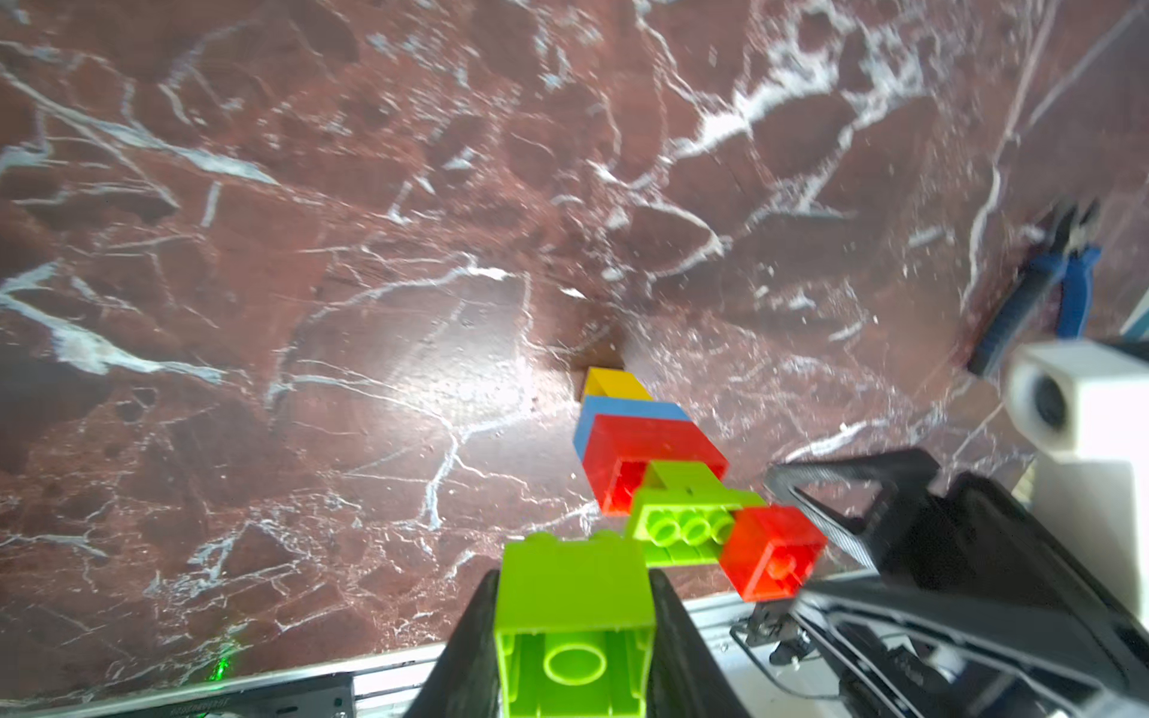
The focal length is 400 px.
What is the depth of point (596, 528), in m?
0.343
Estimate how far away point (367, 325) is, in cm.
22.9
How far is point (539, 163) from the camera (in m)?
0.221
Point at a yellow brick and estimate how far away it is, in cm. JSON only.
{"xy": [608, 382], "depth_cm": 26.2}
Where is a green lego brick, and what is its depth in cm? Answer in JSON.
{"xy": [576, 602], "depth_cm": 7.9}
